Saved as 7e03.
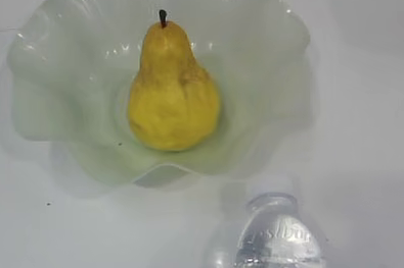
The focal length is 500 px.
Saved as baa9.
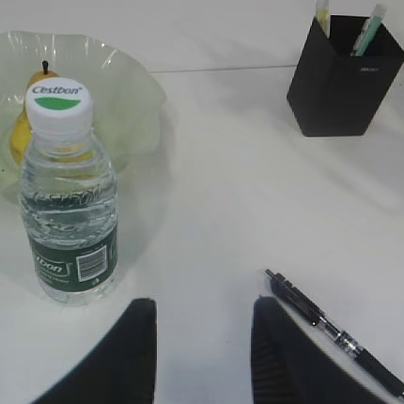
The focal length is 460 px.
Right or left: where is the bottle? left
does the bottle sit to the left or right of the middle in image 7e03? right
